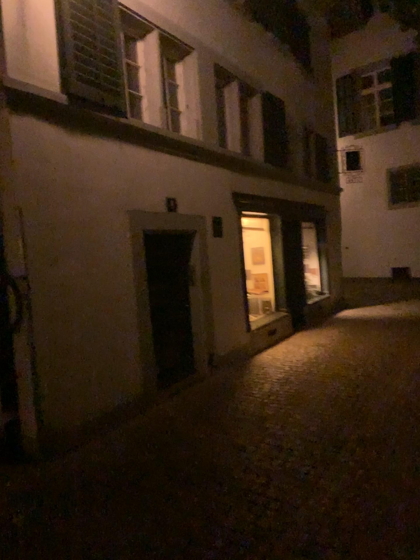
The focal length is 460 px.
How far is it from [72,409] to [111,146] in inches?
96.9

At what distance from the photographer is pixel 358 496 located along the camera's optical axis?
298 centimetres

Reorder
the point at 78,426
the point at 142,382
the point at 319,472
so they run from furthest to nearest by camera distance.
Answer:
the point at 142,382, the point at 78,426, the point at 319,472

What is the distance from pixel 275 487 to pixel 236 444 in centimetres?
75

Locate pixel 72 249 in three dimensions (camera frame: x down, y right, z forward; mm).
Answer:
(-212, -1183, 4016)

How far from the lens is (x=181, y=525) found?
9.02ft

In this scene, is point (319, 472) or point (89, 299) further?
point (89, 299)

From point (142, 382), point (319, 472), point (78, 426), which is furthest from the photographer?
point (142, 382)

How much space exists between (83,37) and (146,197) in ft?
5.29

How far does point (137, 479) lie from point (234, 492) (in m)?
0.72

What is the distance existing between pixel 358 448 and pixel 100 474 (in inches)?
78.7

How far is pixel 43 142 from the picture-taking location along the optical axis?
376cm

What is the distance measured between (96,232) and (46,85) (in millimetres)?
1292

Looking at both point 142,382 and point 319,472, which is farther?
point 142,382

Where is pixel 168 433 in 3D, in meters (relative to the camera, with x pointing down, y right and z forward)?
(1.43, -0.36, 4.16)

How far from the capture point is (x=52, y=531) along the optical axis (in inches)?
108

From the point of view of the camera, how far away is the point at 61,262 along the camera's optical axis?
3.90m

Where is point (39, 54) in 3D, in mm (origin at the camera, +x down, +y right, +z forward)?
(-1773, -1373, 3760)

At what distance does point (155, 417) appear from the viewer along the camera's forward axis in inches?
179

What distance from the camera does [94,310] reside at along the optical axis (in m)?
4.24

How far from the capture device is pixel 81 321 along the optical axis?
13.4ft

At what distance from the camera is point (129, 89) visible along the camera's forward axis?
4730mm
